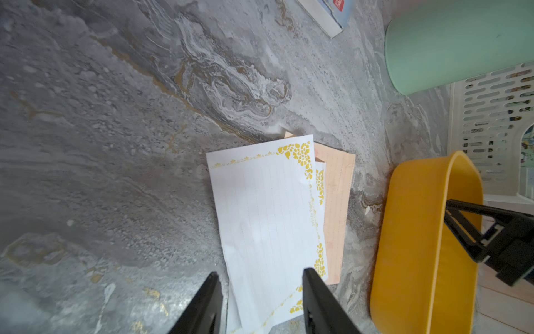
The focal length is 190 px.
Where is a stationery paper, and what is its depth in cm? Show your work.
Location: (264, 183)
Endpoints: (259, 144), (289, 318)
Apparent size = √((289 - 259)² + (318 - 144)²) = 177 px
Physical size ≈ 15.0 cm
Distance = focal length × physical size / apparent size = 190 × 15.0 / 177 = 16.1 cm
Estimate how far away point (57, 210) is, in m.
0.100
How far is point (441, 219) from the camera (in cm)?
19.9
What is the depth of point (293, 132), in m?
0.179
